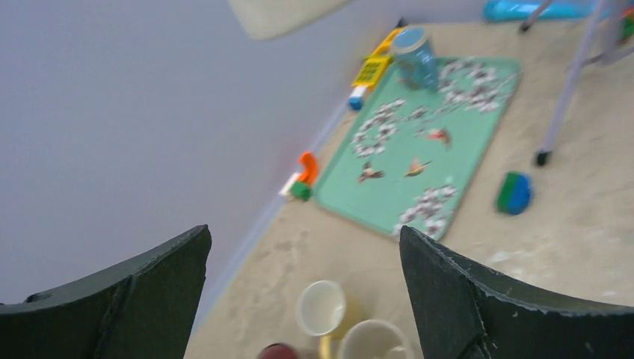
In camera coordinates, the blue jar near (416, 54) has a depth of 26.5 in.
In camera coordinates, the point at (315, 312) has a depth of 20.1 in.
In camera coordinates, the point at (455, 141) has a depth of 25.0 in.
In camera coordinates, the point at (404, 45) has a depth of 26.8 in.
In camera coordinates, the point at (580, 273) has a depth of 17.3 in.
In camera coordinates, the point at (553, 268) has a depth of 18.0 in.
